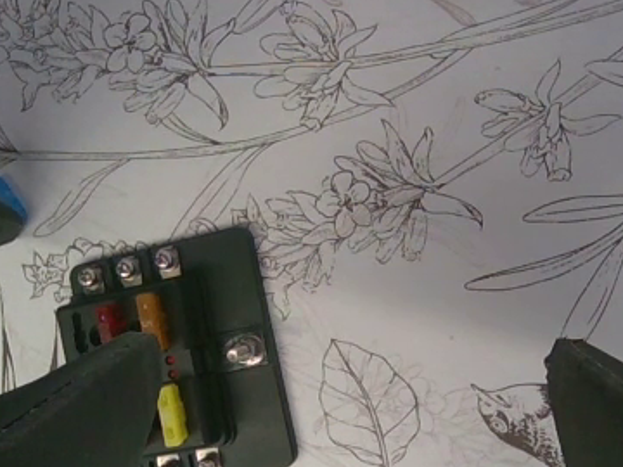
From the lens, the surface at (173, 452) is about 23.0cm away.
The depth of the surface at (340, 310) is 23.4cm.
Looking through the camera, the surface at (388, 253) is about 23.1cm away.
In camera coordinates, the surface at (447, 279) has a depth of 22.6cm.
